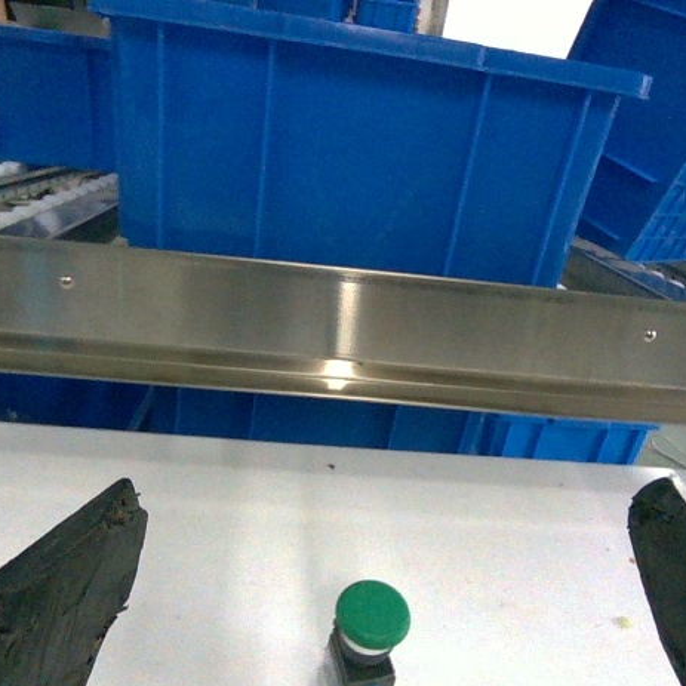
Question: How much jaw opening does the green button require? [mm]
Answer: 37

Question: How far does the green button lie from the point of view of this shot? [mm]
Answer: 297

